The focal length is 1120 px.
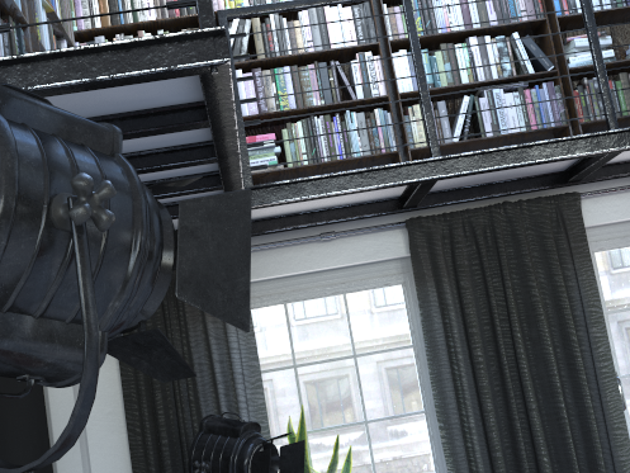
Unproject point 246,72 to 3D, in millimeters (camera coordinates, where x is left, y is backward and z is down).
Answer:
(361, -5895, -864)

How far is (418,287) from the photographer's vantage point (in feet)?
19.1

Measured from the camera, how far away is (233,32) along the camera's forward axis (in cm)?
575

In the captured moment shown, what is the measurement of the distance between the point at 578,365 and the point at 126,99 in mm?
3305

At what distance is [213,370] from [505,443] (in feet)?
4.95

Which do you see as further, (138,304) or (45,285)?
(138,304)

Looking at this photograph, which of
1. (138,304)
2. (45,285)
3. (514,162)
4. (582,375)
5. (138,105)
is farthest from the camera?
(582,375)

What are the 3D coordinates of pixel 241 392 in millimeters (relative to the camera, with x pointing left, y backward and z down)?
(367, -5705, 778)

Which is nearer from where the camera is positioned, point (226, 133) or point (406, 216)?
point (226, 133)

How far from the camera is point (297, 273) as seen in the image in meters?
5.90

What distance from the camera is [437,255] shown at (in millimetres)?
5785

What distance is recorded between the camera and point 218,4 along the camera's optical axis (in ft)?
19.0

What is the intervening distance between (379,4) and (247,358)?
6.40 ft

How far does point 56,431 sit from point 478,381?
2.08 meters

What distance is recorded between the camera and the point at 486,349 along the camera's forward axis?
18.9ft

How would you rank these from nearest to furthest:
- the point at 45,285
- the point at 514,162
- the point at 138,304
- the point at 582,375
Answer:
the point at 45,285 < the point at 138,304 < the point at 514,162 < the point at 582,375

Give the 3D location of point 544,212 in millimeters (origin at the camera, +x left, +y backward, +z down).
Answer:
(-1201, -5854, -127)

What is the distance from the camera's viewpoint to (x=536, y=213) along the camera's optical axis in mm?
5854

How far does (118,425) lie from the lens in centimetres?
572

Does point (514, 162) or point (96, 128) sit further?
point (514, 162)

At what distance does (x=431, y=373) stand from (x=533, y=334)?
557 mm

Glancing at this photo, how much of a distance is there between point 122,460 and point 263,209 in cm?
144

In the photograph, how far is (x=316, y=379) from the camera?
234 inches
